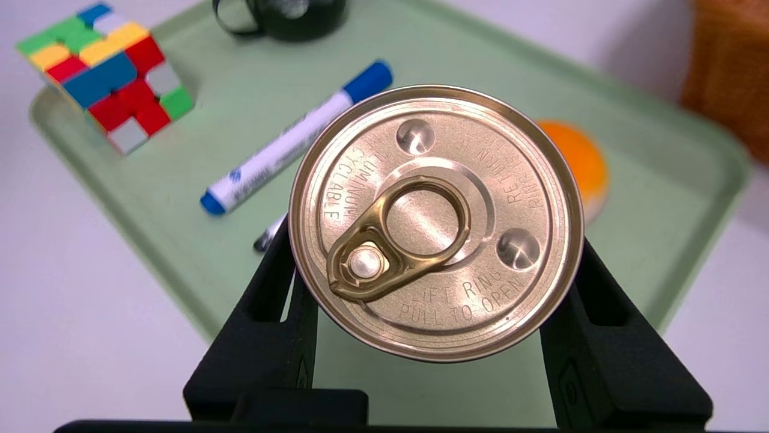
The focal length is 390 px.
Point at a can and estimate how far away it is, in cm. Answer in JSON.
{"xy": [436, 226], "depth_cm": 9.4}
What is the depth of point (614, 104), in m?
0.253
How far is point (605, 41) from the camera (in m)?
0.300
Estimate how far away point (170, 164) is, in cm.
23.6
